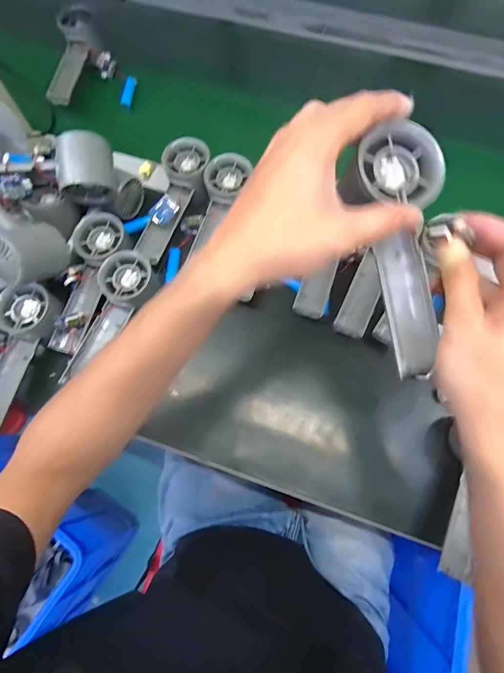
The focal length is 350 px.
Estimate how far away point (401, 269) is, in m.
0.221
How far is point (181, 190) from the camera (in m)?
0.418
